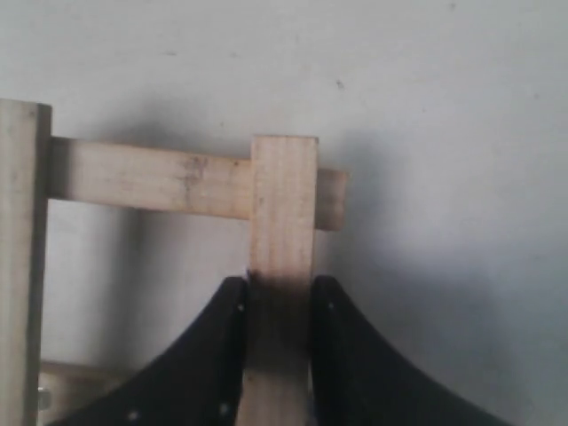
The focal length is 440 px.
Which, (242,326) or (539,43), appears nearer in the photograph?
(242,326)

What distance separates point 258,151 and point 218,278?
6.4 centimetres

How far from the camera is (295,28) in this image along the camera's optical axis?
5.89 inches

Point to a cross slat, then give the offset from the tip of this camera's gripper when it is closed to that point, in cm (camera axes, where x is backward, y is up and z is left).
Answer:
(151, 182), offset (0.7, 3.5, 3.3)

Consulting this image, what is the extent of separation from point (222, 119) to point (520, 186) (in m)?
0.101

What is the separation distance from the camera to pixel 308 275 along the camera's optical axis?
10.7 centimetres

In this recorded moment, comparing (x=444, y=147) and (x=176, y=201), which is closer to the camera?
(x=176, y=201)

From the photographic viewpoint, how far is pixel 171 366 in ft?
0.235

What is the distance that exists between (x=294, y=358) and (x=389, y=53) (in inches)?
4.23

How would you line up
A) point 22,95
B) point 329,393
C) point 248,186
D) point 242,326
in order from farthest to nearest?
point 22,95, point 248,186, point 242,326, point 329,393

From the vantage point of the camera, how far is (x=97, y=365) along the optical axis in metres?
0.157

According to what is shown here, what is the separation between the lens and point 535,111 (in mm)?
141

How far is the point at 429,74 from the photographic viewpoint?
0.474 feet

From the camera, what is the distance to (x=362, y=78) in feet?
0.482

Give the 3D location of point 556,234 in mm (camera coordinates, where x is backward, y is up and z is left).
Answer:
(-140, -13, -87)

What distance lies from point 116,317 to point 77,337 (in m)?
0.016

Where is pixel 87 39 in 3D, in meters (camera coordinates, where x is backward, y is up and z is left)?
(-0.158, 0.056, 0.070)

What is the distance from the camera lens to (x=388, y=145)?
0.146m
